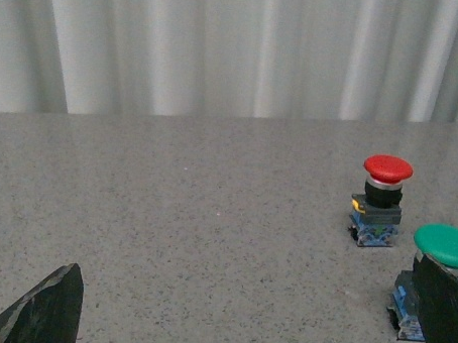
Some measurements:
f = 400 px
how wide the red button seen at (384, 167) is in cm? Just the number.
3.7

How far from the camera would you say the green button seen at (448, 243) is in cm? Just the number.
24.3

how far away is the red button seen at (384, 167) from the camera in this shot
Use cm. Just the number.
32.7

